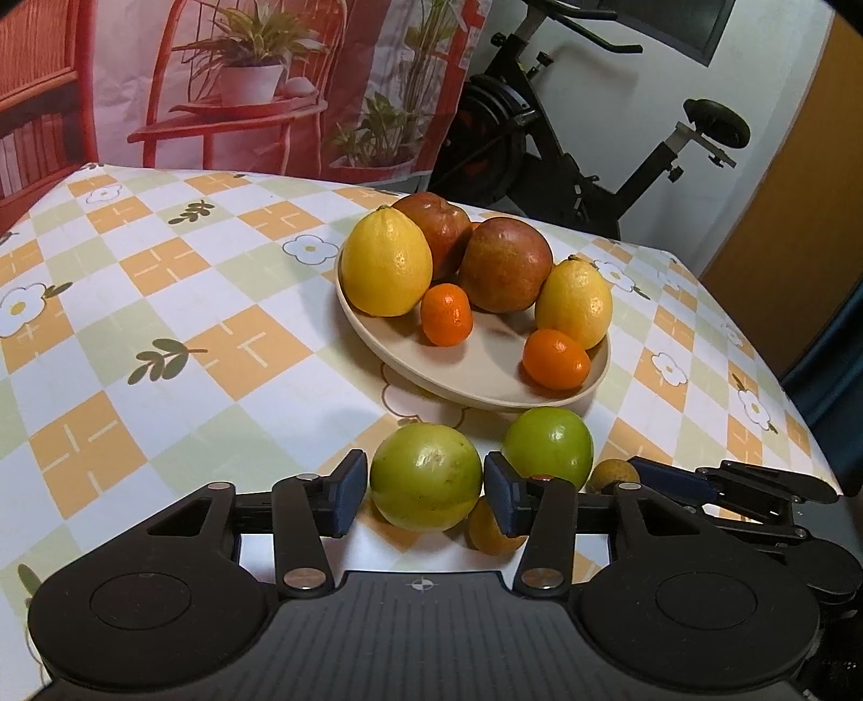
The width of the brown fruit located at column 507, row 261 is 5.5 cm.
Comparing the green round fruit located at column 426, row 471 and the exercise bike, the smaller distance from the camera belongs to the green round fruit.
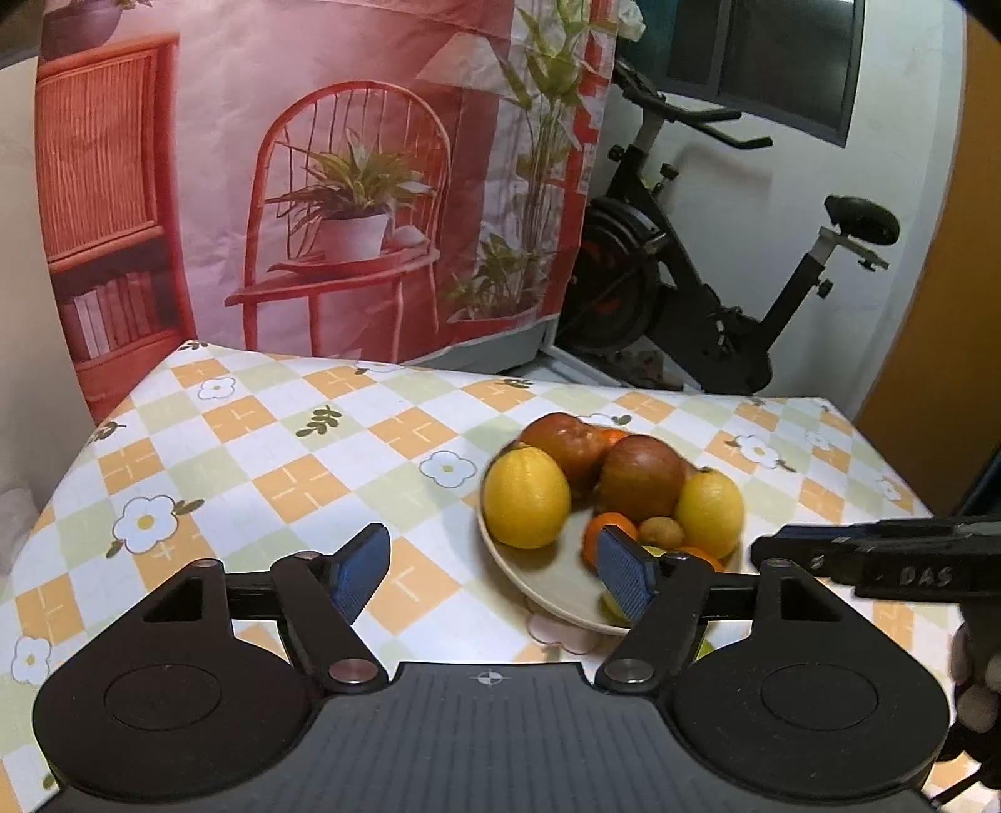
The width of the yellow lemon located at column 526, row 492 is 5.6 cm.
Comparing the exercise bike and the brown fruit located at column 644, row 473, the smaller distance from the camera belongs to the brown fruit.
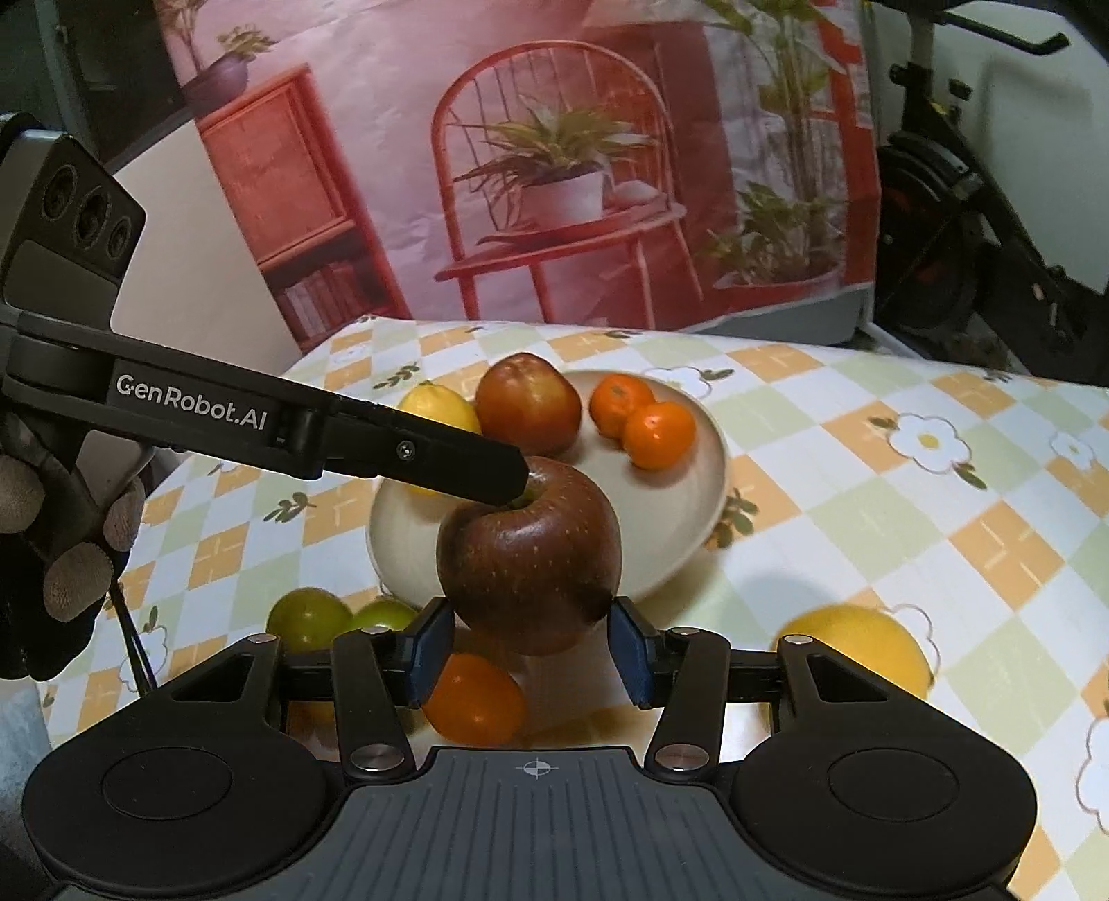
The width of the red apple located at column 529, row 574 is 5.2 cm.
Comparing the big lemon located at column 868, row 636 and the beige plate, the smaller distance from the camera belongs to the big lemon.
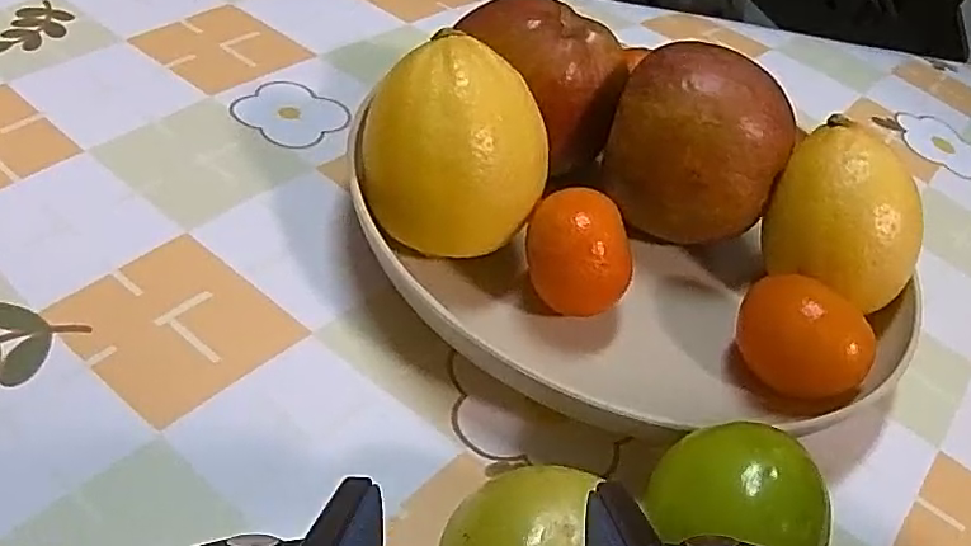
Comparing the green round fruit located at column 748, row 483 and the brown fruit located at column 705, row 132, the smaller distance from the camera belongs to the green round fruit.
